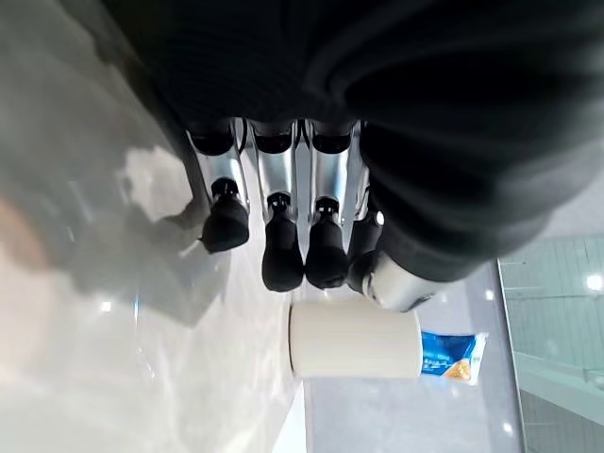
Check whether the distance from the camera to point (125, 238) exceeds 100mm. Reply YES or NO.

NO

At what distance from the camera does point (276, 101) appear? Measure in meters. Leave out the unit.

0.070

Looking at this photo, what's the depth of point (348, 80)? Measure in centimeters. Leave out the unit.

5.5

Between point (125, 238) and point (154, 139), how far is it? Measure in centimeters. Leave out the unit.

3.5

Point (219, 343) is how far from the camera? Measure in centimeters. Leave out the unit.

14.3

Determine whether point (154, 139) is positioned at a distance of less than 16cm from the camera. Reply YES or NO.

YES

